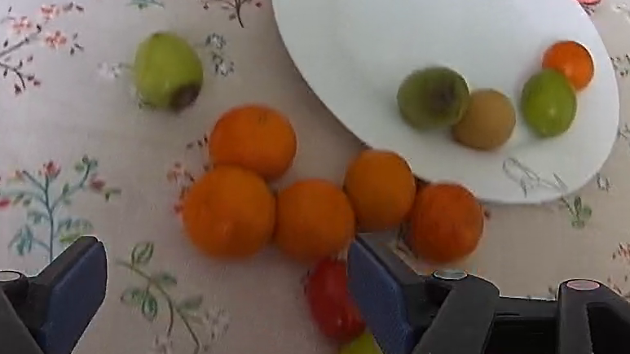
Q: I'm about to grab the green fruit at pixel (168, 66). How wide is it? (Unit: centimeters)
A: 2.9 centimetres
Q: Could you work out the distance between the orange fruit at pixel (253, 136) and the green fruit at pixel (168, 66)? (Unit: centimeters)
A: 4.7 centimetres
